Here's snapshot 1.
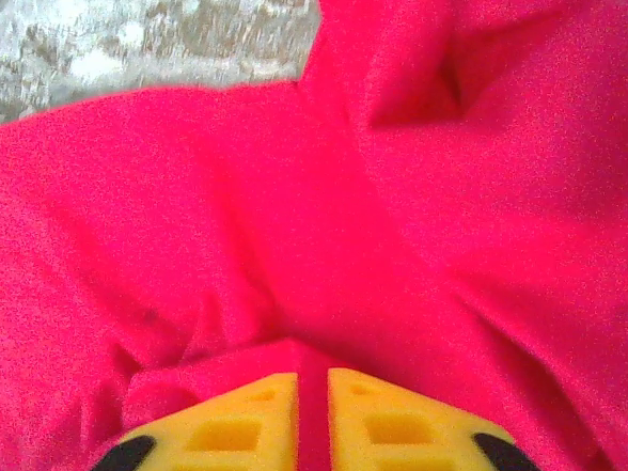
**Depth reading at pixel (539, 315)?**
approx. 12.8 centimeters

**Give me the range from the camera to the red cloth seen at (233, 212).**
approx. 19.1 centimeters

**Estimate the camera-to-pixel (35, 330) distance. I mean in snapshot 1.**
approx. 26.3 centimeters

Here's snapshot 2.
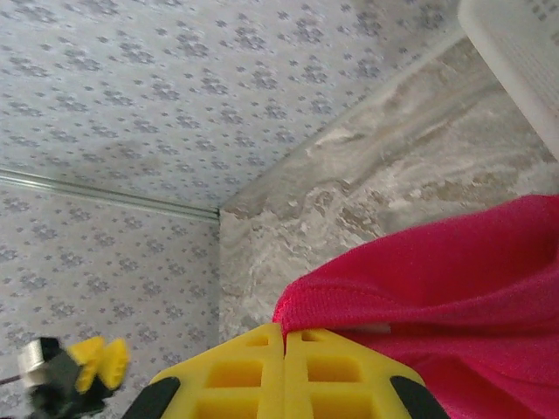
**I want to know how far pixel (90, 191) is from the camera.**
approx. 87.1 centimeters

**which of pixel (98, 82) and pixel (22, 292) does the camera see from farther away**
pixel (22, 292)

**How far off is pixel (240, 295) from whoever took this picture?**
approx. 82.6 centimeters

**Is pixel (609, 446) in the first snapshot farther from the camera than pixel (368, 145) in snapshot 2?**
no

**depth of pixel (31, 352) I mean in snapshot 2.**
approx. 47.2 centimeters

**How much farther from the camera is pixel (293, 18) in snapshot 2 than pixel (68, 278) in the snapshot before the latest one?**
24.6 centimeters

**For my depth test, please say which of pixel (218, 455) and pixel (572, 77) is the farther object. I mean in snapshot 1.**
pixel (572, 77)

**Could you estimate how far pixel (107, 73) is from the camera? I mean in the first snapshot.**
approx. 22.2 centimeters

